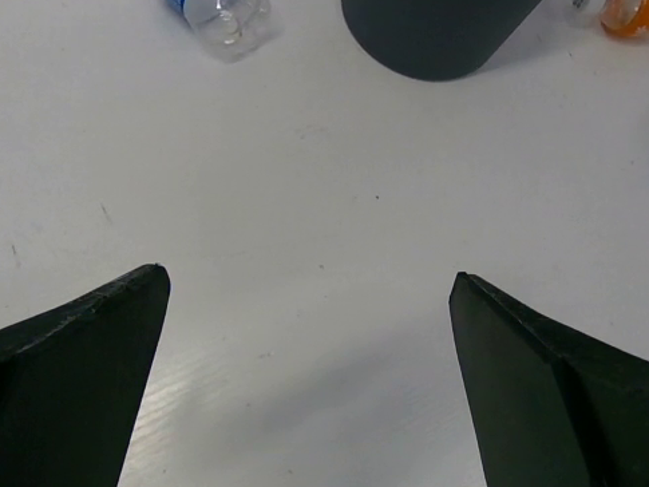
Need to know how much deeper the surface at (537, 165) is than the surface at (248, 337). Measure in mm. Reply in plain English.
Relative to the surface at (248, 337), the surface at (537, 165) is further back by 95 millimeters.

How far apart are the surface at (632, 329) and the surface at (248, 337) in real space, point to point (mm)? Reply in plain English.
A straight line from the surface at (632, 329) to the surface at (248, 337) would be 314 millimeters long.

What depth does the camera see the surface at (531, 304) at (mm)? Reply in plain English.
The photo places the surface at (531, 304) at a depth of 421 millimeters.

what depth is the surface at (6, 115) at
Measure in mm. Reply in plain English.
The depth of the surface at (6, 115) is 383 millimeters.

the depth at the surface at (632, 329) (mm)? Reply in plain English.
From where the picture was taken, the surface at (632, 329) is about 432 millimeters away.

